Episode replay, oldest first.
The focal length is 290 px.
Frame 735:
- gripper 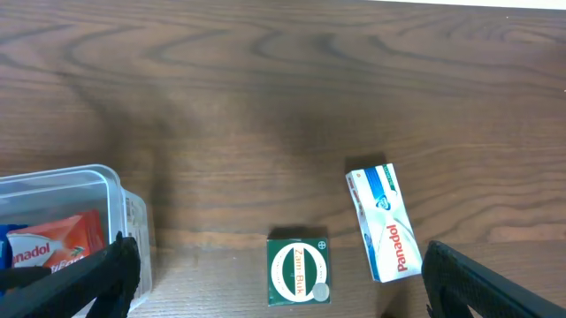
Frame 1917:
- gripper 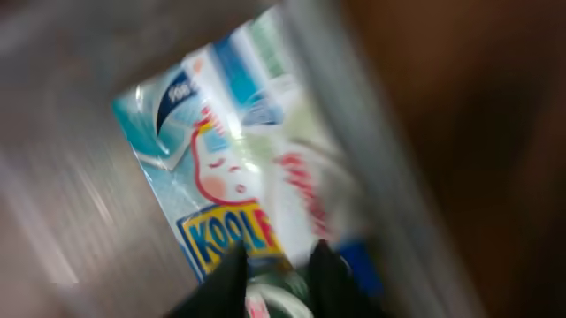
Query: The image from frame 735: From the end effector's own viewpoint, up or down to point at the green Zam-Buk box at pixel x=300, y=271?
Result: down
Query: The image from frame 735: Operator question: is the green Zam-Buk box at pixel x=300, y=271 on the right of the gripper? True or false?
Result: true
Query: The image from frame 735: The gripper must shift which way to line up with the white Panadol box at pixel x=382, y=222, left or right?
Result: right
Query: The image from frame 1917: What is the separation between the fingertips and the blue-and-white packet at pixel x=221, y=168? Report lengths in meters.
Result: 0.091
